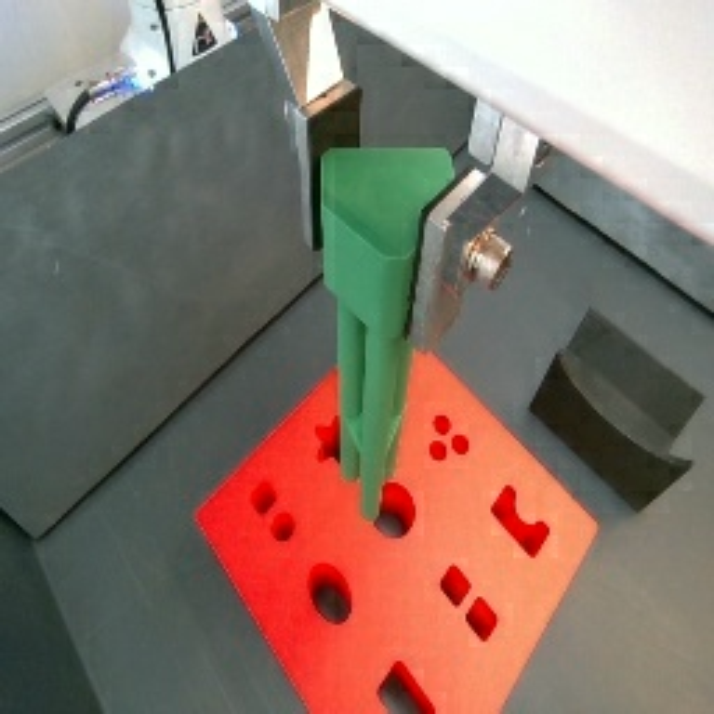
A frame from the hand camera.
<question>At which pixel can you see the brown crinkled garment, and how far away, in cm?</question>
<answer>I don't see the brown crinkled garment anywhere in the frame.</answer>
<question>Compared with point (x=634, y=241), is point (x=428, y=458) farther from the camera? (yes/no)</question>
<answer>No</answer>
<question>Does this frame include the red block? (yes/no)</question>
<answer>Yes</answer>
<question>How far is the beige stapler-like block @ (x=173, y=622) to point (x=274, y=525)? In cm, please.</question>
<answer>The camera can't see the beige stapler-like block from here.</answer>
